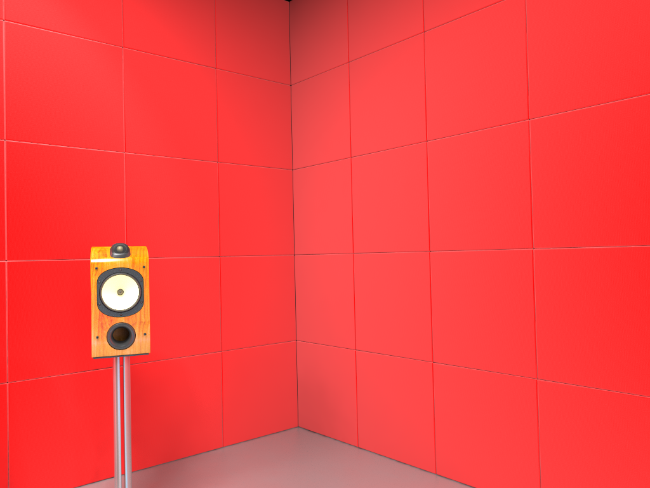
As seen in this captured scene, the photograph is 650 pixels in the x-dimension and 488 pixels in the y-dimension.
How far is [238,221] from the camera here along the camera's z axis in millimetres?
3056

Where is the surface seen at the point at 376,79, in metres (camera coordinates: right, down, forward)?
(0.25, -0.82, 2.80)

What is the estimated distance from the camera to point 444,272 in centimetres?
248

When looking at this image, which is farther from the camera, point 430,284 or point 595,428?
point 430,284

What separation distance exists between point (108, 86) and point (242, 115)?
0.73 m

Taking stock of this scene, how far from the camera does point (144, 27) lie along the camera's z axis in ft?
8.99

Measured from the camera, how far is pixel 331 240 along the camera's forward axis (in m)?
3.05

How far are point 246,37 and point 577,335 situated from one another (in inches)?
89.7

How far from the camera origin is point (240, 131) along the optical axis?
3081 mm

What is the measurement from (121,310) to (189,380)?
0.89m

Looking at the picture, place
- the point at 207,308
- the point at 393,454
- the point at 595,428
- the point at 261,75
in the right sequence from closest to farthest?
the point at 595,428, the point at 393,454, the point at 207,308, the point at 261,75

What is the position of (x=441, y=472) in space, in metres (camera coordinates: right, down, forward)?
(0.52, 1.01, 2.50)

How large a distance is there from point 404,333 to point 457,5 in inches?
58.3

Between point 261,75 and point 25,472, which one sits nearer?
point 25,472

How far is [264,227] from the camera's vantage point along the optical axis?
317cm

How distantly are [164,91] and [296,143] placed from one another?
82 centimetres

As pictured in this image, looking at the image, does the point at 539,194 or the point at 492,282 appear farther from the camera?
the point at 492,282

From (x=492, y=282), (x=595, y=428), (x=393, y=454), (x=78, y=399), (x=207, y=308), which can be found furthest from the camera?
(x=207, y=308)

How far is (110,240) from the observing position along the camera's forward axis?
260cm

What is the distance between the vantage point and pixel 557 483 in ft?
6.88

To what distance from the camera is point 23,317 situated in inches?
92.7

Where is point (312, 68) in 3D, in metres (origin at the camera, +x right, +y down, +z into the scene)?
(-0.07, -0.98, 3.17)

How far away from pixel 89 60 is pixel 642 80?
88.8 inches
